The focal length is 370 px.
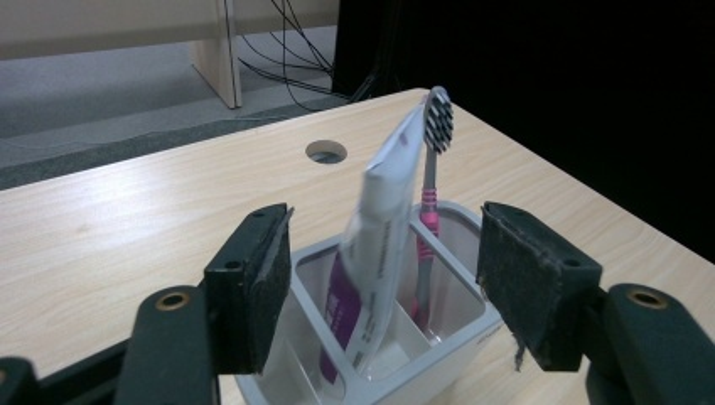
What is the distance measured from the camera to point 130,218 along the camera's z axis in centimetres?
32.9

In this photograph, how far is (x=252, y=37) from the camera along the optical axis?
2001mm

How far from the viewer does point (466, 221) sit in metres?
0.218

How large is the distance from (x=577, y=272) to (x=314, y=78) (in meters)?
2.069

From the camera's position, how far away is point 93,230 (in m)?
0.314

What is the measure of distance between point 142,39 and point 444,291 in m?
1.505

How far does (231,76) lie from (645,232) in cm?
158.8

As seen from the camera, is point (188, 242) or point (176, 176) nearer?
point (188, 242)

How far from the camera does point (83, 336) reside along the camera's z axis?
248 millimetres

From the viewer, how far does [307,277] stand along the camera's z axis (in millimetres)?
189

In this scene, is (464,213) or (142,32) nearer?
(464,213)

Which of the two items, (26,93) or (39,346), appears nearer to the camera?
(39,346)

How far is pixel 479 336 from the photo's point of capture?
0.166m

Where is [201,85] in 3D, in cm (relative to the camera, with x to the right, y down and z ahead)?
(-78.1, -58.7, 182.1)

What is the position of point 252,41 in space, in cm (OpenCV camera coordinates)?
(-58.1, -88.8, 200.6)

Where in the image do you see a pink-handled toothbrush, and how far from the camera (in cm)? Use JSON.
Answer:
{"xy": [429, 194], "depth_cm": 20.6}

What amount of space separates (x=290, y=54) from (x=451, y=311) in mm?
2114

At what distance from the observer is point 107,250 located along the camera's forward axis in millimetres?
301
